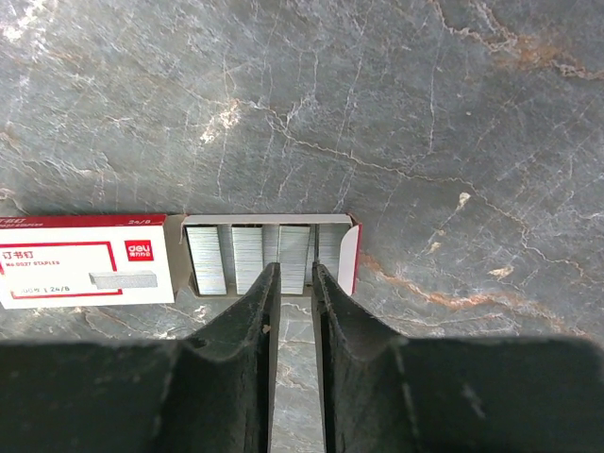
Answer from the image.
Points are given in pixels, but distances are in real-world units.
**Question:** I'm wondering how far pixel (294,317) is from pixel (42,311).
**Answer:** about 126mm

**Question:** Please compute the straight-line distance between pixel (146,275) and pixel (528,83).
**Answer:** about 161mm

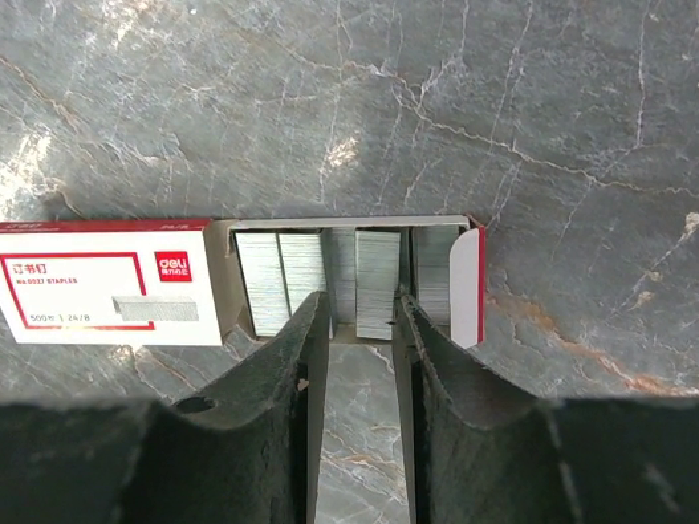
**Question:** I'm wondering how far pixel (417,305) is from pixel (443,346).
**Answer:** about 30mm

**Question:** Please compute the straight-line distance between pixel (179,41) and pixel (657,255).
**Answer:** about 140mm

